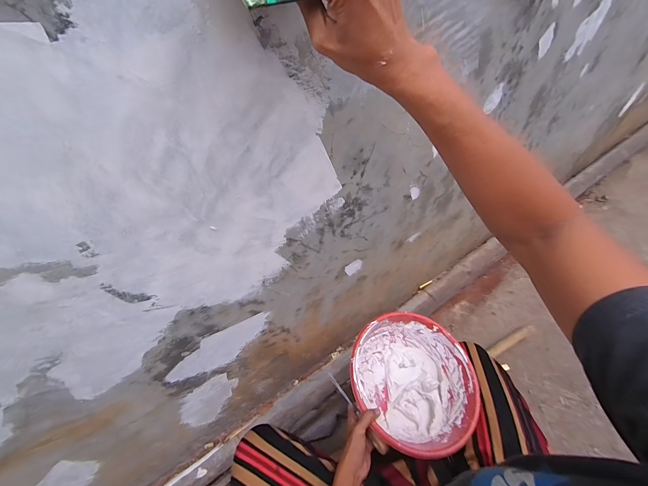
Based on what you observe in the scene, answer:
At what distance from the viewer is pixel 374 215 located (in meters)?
0.561

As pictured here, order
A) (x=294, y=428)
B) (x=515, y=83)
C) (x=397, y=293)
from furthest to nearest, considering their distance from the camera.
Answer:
(x=397, y=293) > (x=294, y=428) > (x=515, y=83)

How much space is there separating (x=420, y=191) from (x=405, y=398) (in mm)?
447

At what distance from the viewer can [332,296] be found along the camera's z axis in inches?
25.66

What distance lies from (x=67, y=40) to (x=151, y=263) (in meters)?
0.215

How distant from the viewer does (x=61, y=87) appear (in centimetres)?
21.1

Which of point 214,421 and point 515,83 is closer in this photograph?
point 515,83

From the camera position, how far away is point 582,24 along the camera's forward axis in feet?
2.000

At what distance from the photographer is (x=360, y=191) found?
491 mm

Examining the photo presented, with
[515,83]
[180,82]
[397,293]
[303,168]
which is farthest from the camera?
[397,293]

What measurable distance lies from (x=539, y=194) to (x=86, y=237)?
16.93 inches

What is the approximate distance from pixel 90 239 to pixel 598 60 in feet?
3.874

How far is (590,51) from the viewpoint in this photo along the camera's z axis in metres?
0.706

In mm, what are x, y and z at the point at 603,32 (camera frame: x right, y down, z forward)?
(672, -506, 687)

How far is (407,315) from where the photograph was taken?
646mm

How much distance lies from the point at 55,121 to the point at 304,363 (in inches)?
27.75

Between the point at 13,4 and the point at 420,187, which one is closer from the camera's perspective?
the point at 13,4

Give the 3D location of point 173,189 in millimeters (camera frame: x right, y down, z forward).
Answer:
(-160, -57, 303)

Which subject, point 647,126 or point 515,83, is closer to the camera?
point 515,83

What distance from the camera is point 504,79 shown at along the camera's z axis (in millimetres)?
549

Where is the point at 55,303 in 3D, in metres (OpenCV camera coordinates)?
(-0.280, 0.063, 0.297)

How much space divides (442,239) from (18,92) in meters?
0.844

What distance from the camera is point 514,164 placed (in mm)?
257
